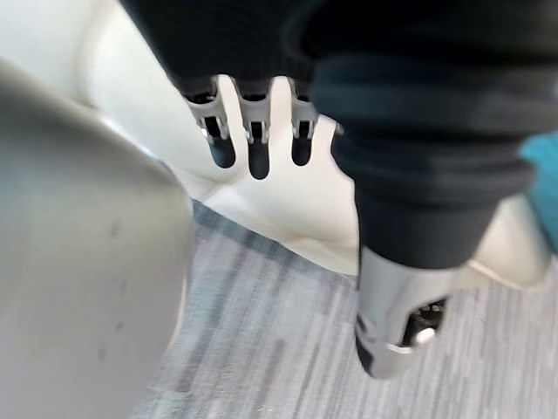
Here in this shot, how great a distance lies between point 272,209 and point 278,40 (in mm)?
375

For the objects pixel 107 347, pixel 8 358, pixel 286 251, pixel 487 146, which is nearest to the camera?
pixel 487 146

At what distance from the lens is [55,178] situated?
0.123 metres

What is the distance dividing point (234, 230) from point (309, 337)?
1.290 ft

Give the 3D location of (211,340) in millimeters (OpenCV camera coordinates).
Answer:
(-184, 302, 643)

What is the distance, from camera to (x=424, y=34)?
0.042m

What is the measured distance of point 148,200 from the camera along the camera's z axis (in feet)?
0.538

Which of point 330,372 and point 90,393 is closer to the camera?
point 90,393

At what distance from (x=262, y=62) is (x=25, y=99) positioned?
12.6 centimetres

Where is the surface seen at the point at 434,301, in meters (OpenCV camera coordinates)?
(0.039, 0.022, 0.069)

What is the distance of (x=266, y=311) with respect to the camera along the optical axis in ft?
2.387

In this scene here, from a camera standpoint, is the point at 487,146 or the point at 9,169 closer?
the point at 487,146

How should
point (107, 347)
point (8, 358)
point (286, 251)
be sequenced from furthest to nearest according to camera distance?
point (286, 251), point (107, 347), point (8, 358)

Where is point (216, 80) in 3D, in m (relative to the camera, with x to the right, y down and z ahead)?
(-0.028, -0.054, 0.106)

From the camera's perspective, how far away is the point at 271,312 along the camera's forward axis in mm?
735

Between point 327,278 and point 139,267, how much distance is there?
730mm

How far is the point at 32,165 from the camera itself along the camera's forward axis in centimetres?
11.6

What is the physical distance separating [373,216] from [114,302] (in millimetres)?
152

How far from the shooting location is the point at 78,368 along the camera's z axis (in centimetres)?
13.4

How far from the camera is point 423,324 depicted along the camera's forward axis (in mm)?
73

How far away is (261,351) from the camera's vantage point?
27.90 inches

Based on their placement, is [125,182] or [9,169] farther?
[125,182]

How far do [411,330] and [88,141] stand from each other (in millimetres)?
170
